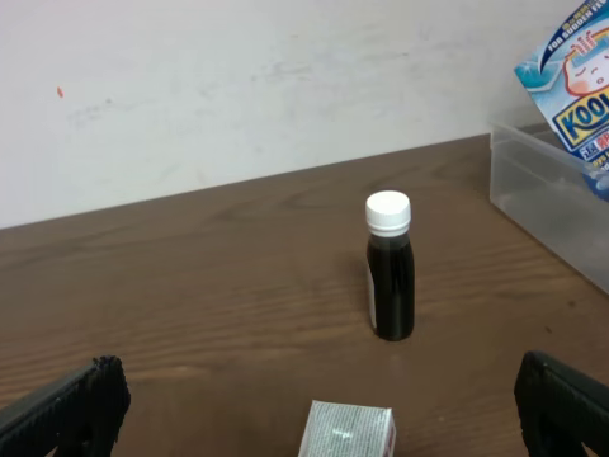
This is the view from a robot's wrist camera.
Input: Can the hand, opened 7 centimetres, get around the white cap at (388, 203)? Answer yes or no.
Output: yes
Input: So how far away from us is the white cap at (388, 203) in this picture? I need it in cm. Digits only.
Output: 27.7
